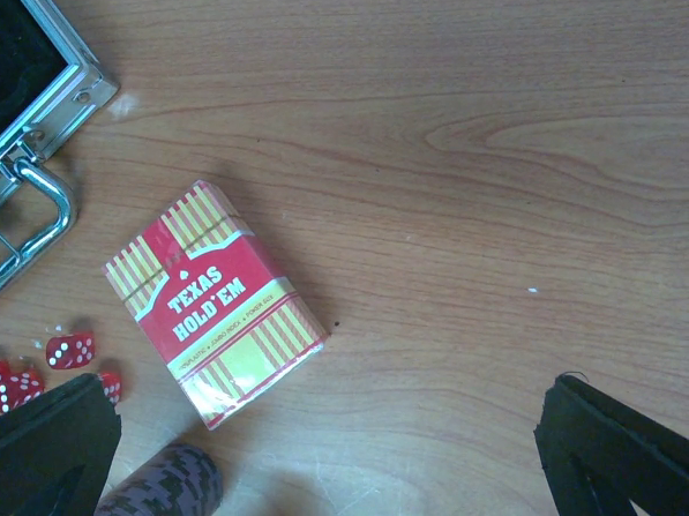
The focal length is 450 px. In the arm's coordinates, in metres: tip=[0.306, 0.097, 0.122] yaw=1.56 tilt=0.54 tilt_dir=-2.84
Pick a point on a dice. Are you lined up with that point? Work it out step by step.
Dice: at (21, 388)
Going straight down, the gripper lands at: (372, 327)
Error right in the picture ≈ -0.177 m
Error up in the picture ≈ -0.035 m
Picture right, in the arm's axes = (cos(yaw), sin(yaw)) = (cos(1.56), sin(1.56)) = (0.011, 1.000)
Picture up, in the arm's axes = (-sin(yaw), cos(yaw)) = (-1.000, 0.011)
Move = error right · picture right + error up · picture up = -0.177 · (0.011, 1.000) + (-0.035) · (-1.000, 0.011) = (0.033, -0.177) m
New position = tip + move = (0.306, 0.097) + (0.033, -0.177) = (0.339, -0.080) m
Distance to move = √(0.033² + (-0.177)²) = 0.180 m
Lined up (within 0.02 m)? 0.180 ≥ 0.02, so no
